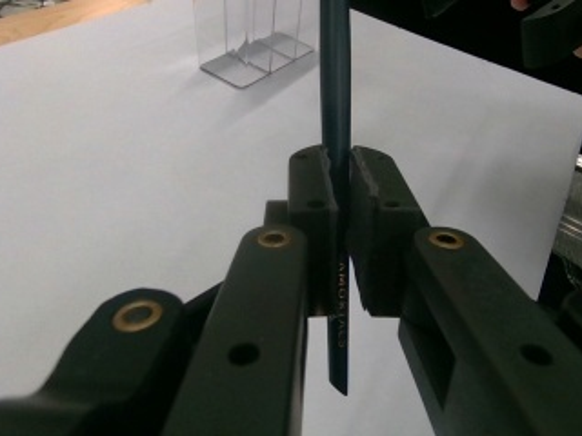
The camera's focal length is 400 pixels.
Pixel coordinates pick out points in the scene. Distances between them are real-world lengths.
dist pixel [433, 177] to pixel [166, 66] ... 274 millimeters.
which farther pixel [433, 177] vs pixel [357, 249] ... Pixel [433, 177].
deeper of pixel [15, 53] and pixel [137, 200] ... Pixel [15, 53].
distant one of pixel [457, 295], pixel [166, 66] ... Pixel [166, 66].
